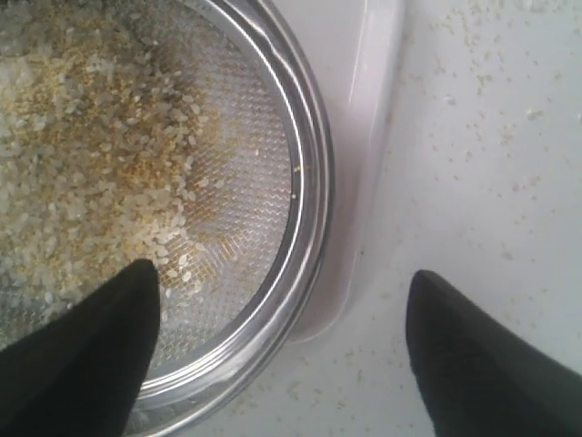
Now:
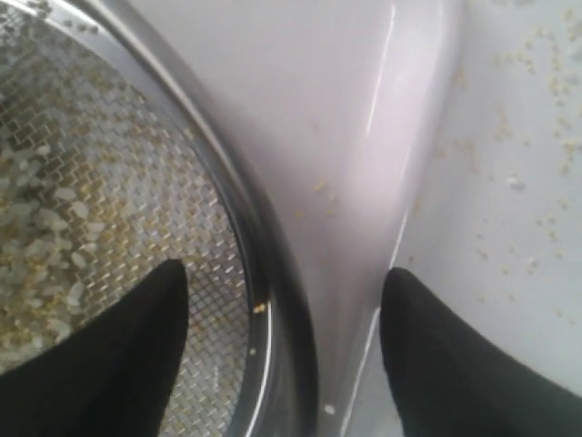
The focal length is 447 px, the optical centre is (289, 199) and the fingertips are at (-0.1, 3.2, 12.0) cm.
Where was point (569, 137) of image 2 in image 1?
[479, 71]
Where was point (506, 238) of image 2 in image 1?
[448, 136]
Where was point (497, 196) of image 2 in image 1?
[440, 108]
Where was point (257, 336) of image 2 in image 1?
[296, 185]
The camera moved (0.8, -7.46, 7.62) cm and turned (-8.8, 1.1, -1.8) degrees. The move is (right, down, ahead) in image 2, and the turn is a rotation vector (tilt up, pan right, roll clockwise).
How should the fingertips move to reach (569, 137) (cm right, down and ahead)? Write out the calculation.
In image 1: (479, 71)
Lens distortion: small
With the camera's turn undone = (479, 71) rotated by (8.8, -1.1, 1.8) degrees = (485, 0)
Disparity in y = 0 − 137 = -137 px
Pixels from centre = 0 − 199 = -199 px
Depth = (focal length × move down − pixels from centre × move ahead) / disparity = (447 × (-7.46) − (-199) × 7.62) / (-137) = (-3334.62 − (-1516.38)) / (-137) = -1818.24 / (-137) = 13.3 cm
Right of the camera = (x − centre x) × depth / focal length = (569 − 289) × 13.3 / 447 = 8.3 cm
Down from the camera = (y − centre y) × depth / focal length = (137 − 199) × 13.3 / 447 = -1.8 cm
From the fingertips = (right, down, depth) − fingertips = (8.3, -1.8, 13.3) − (-0.1, 3.2, 12.0) = (8.4, -5.0, 1.3) cm
Would the fingertips close on that exact spot? no
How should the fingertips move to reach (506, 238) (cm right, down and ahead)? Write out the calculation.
In image 1: (448, 136)
Lens distortion: small
With the camera's turn undone = (448, 136) rotated by (8.8, -1.1, 1.8) degrees = (447, 70)
Disparity in y = 70 − 238 = -168 px
Pixels from centre = 70 − 199 = -129 px
Depth = (focal length × move down − pixels from centre × move ahead) / disparity = (447 × (-7.46) − (-129) × 7.62) / (-168) = (-3334.62 − (-982.98)) / (-168) = -2351.64 / (-168) = 14.0 cm
Right of the camera = (x − centre x) × depth / focal length = (506 − 289) × 14.0 / 447 = 6.8 cm
Down from the camera = (y − centre y) × depth / focal length = (238 − 199) × 14.0 / 447 = 1.2 cm
From the fingertips = (right, down, depth) − fingertips = (6.8, 1.2, 14.0) − (-0.1, 3.2, 12.0) = (6.9, -2.0, 2.0) cm
Would the fingertips close on that exact spot? no
